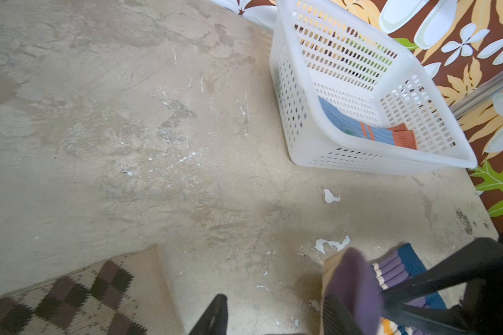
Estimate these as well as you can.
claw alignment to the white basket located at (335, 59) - right: 10.8 centimetres / up: 10.0 centimetres
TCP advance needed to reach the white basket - 40.0 centimetres
